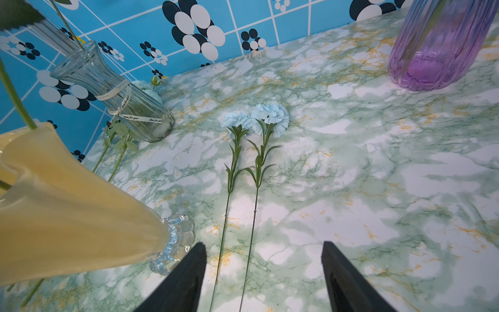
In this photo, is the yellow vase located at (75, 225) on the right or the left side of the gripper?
left
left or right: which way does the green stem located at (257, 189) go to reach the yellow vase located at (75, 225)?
left
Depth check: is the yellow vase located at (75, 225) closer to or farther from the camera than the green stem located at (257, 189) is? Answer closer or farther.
closer
